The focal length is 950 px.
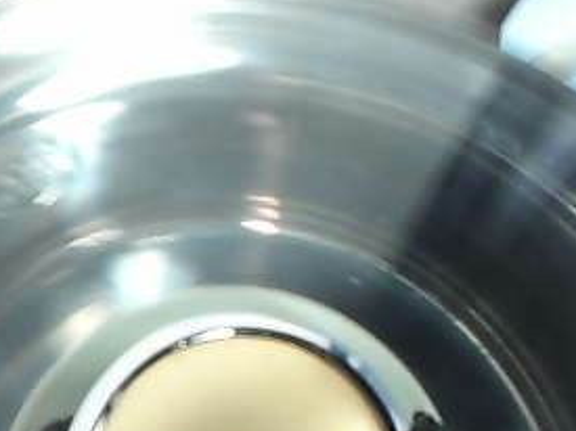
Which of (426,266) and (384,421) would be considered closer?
(384,421)

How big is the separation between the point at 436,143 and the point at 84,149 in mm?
81

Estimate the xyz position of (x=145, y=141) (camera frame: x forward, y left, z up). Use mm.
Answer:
(223, 34, 18)

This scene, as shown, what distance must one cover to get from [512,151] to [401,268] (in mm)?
44

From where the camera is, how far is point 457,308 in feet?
0.786

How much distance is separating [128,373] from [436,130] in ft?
0.410

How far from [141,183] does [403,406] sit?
129 mm

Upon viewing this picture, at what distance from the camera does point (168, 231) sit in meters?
0.242

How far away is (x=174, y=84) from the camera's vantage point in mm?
216

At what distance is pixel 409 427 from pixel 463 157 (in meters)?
0.109

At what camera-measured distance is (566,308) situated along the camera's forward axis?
0.723 ft

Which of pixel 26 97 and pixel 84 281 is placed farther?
pixel 84 281

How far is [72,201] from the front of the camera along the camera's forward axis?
228 millimetres

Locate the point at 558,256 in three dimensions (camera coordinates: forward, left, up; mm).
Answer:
(217, -61, -9)

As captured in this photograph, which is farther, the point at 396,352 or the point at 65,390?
the point at 396,352

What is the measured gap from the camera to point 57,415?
0.129 metres

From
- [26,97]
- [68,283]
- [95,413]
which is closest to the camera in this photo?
[95,413]

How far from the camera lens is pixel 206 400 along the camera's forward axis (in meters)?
0.111

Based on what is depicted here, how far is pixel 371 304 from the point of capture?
0.244 m

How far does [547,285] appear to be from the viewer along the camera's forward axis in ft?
0.728

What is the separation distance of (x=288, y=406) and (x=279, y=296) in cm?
2.4

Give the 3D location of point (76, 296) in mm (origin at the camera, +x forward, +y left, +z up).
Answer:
(240, 54, -21)

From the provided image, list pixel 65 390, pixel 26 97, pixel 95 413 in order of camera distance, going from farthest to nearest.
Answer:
pixel 26 97, pixel 65 390, pixel 95 413
